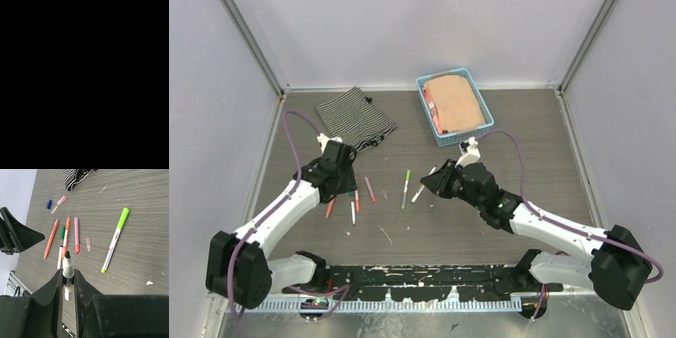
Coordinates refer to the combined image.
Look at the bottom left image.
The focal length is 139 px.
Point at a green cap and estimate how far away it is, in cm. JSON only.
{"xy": [123, 217], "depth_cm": 27.7}
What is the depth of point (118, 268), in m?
0.286
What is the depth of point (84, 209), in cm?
38.0
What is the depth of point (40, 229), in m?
0.549
